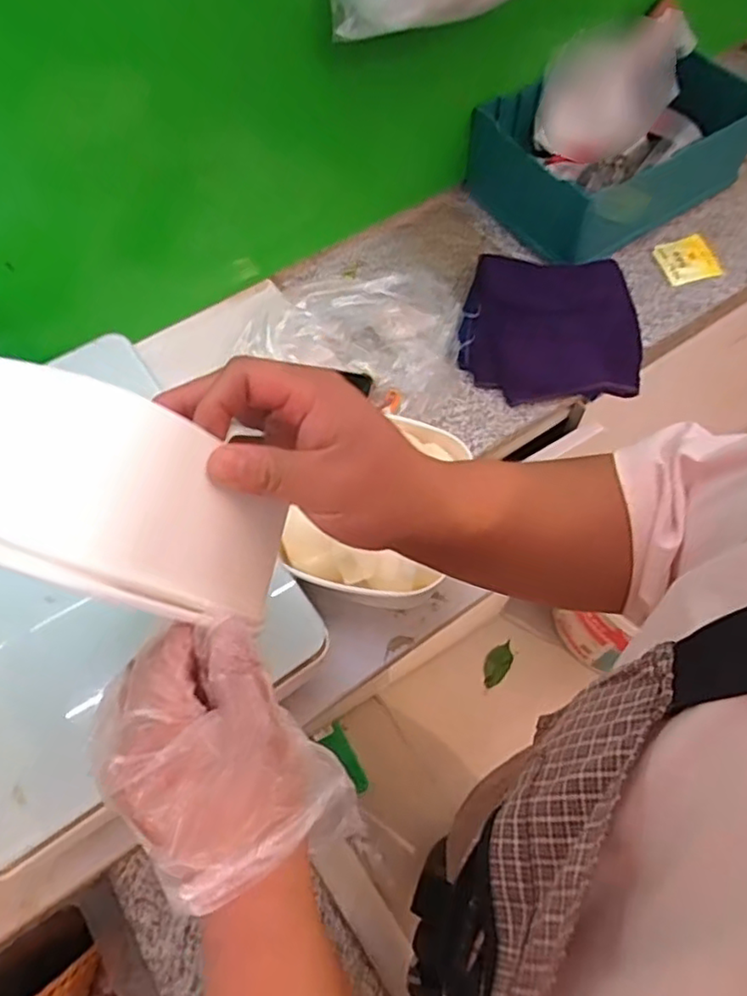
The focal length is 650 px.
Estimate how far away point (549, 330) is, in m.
0.71
